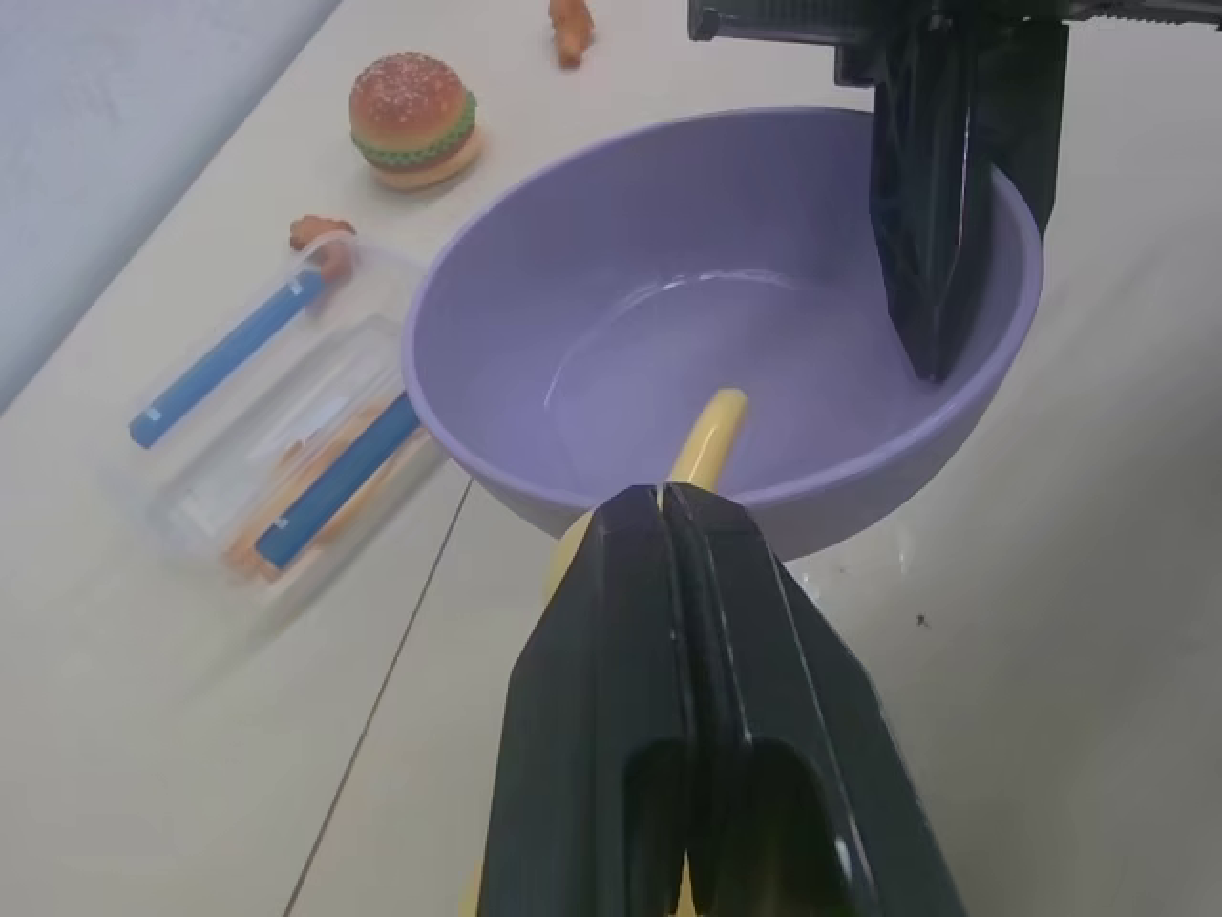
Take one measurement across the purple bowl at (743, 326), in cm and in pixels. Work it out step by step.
Actual span ~ 12.8 cm
Edges: (419, 292), (1015, 356)
Span in the image = sqrt((1015 - 419)**2 + (356 - 292)**2) = 599 px
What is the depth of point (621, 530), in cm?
7.7
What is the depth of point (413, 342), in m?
0.17
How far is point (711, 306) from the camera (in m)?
0.22
